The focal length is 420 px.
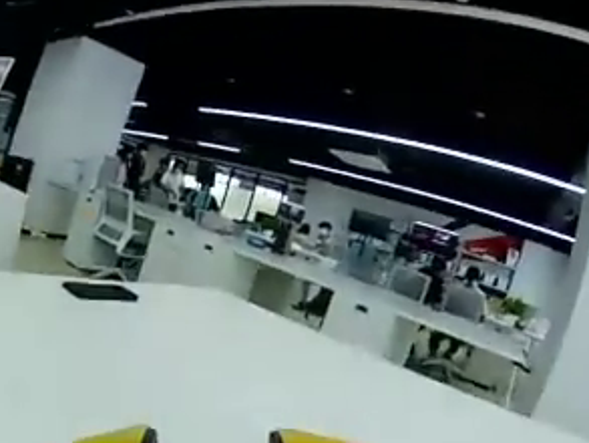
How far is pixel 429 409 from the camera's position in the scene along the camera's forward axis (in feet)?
2.310

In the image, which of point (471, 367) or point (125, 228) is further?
point (471, 367)

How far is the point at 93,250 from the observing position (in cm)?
345.8

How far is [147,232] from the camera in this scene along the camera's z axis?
3.414 metres

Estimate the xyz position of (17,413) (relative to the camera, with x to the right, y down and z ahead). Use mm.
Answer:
(-241, 172, 288)

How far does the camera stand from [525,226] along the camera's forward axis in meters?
4.175

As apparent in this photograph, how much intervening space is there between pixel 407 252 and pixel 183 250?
8.035 ft

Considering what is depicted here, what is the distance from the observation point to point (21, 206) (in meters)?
1.970

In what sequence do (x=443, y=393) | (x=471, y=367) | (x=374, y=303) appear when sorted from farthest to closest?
(x=471, y=367), (x=374, y=303), (x=443, y=393)

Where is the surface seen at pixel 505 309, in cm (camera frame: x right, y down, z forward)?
(232.7, 88.6, 412.4)

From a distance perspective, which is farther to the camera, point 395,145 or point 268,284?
point 395,145

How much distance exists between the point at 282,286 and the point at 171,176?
6.409 feet

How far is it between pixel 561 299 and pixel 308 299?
204.1 cm

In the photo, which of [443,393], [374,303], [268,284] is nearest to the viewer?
[443,393]

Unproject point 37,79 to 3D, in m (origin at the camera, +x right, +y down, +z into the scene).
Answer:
(-2.958, -1.762, 4.143)

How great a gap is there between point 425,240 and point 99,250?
3.266 metres

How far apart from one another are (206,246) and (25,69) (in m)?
3.600

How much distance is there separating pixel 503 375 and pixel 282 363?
3.601 m

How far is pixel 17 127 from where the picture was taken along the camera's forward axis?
4.143 m

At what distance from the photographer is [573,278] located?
2322mm

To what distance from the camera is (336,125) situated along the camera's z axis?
14.904 ft

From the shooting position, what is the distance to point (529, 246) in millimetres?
4164
